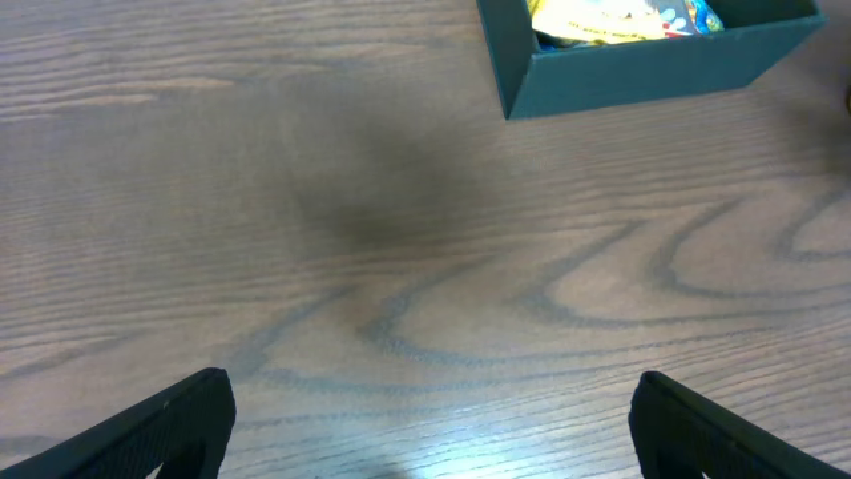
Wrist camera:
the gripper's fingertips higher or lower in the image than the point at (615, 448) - higher
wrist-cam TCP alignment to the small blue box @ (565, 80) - 3.7 inches right, then 1.6 inches up
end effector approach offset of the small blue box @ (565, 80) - 9.7 inches
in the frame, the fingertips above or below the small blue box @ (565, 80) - below
